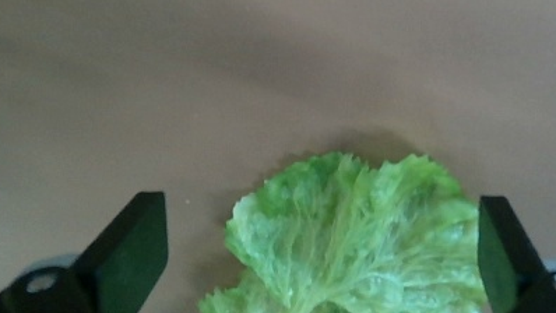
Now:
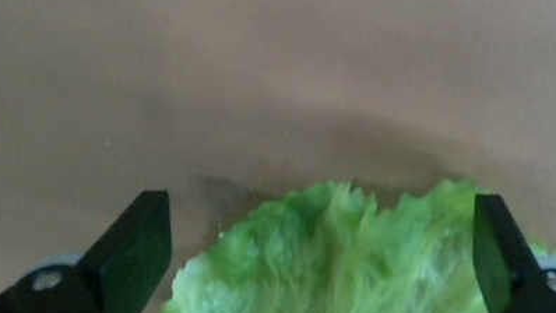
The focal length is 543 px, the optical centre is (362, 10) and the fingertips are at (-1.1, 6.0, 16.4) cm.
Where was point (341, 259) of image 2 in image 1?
[343, 202]
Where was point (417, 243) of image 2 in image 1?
[392, 195]
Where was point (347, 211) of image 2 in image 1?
[349, 171]
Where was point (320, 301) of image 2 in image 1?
[327, 230]
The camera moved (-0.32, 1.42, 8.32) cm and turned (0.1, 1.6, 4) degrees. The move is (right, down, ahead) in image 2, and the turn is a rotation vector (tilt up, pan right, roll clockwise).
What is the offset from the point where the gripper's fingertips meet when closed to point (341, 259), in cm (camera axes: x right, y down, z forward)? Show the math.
Same point in image 1: (343, 202)
Lens distortion: small
Without the rotation = (343, 202) rotated by (-0.1, -1.6, -4) degrees = (341, 205)
Disparity in y = 205 - 259 = -54 px
Pixels from centre = 205 - 10 = 195 px
Depth = (focal length * move down - pixels from centre * move ahead) / disparity = (543 * 1.42 - 195 * 8.32) / (-54) = (771.06 - 1622.4) / (-54) = -851.34 / (-54) = 15.8 cm
Right of the camera = (x - centre x) * depth / focal length = (341 - 362) * 15.8 / 543 = -0.6 cm
Down from the camera = (y - centre y) * depth / focal length = (259 - 10) * 15.8 / 543 = 7.2 cm
Offset = (right, down, depth) - fingertips = (-0.6, 7.2, 15.8) - (-1.1, 6.0, 16.4) = (0.5, 1.2, -0.6) cm
Would closing now pinch that exact spot? maybe
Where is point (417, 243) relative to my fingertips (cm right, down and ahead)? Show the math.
Same point in image 1: (392, 195)
Lens distortion: small
Without the rotation = (392, 195) rotated by (-0.1, -1.6, -4) degrees = (390, 194)
Disparity in y = 194 - 243 = -49 px
Pixels from centre = 194 - 10 = 184 px
Depth = (focal length * move down - pixels from centre * move ahead) / disparity = (543 * 1.42 - 184 * 8.32) / (-49) = (771.06 - 1530.88) / (-49) = -759.82 / (-49) = 15.5 cm
Right of the camera = (x - centre x) * depth / focal length = (417 - 362) * 15.5 / 543 = 1.6 cm
Down from the camera = (y - centre y) * depth / focal length = (243 - 10) * 15.5 / 543 = 6.7 cm
Offset = (right, down, depth) - fingertips = (1.6, 6.7, 15.5) - (-1.1, 6.0, 16.4) = (2.7, 0.7, -0.9) cm
Would closing now pinch that exact spot? maybe
